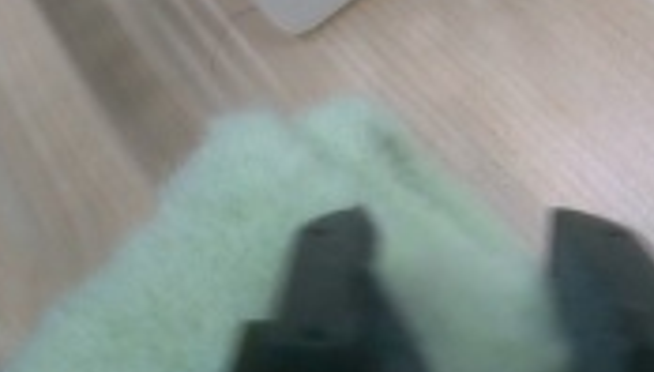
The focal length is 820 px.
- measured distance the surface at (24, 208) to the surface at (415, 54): 3.6 inches
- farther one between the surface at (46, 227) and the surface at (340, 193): the surface at (46, 227)
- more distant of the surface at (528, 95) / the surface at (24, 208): the surface at (24, 208)
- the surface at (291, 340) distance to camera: 2.9 inches
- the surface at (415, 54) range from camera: 6.5 inches
